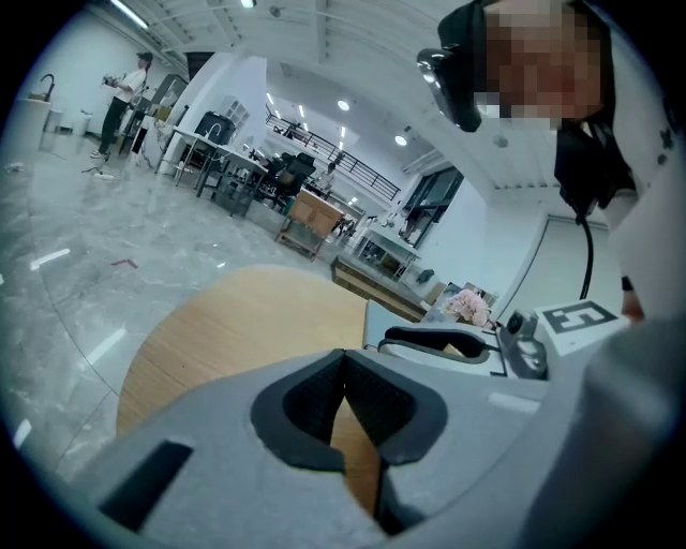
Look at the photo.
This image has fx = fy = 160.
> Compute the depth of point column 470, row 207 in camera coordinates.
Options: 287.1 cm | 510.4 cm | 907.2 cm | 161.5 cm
287.1 cm
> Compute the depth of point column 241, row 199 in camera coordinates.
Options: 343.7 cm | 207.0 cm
207.0 cm
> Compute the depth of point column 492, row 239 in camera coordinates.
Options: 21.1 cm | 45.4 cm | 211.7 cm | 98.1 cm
211.7 cm
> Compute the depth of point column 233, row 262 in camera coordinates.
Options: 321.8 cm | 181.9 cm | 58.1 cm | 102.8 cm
102.8 cm
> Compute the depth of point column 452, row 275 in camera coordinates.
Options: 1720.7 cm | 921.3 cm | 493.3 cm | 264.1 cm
264.1 cm
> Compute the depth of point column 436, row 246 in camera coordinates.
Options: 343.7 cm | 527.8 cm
343.7 cm
